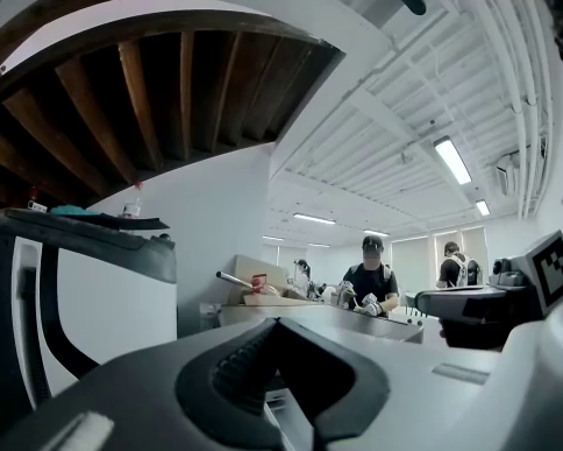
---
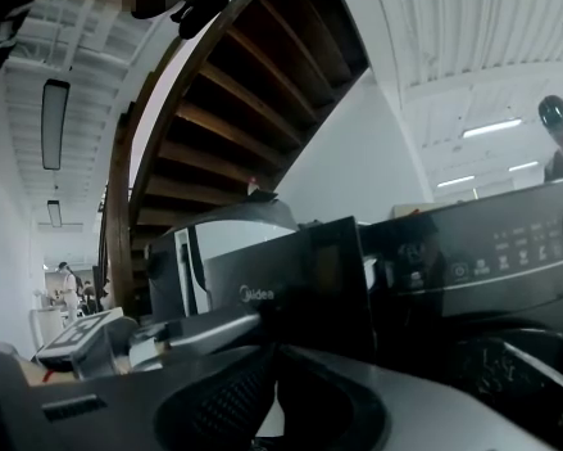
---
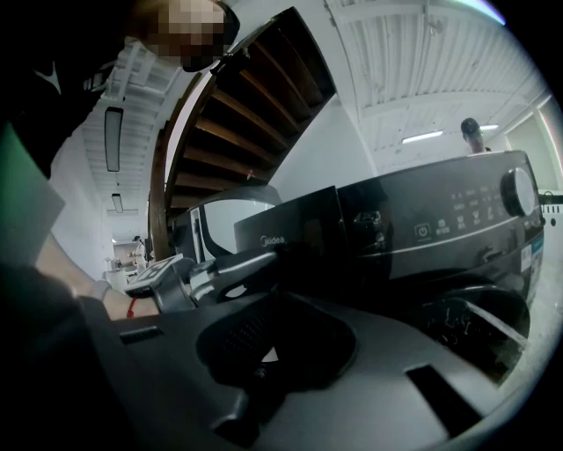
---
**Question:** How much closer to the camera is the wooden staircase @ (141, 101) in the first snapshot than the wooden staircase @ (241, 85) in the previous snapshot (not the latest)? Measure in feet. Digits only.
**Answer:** 1.8

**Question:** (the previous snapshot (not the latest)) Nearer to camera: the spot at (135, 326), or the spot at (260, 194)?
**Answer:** spot at (135, 326)

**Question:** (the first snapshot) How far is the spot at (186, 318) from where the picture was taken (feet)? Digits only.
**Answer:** 4.6

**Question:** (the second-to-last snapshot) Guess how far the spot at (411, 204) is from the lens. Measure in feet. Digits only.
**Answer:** 4.9

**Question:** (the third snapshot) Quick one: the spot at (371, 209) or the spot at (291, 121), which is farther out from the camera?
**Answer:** spot at (291, 121)

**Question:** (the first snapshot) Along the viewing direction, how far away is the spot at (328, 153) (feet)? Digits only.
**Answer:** 8.1

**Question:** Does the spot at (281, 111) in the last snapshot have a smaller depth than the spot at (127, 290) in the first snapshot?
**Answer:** no

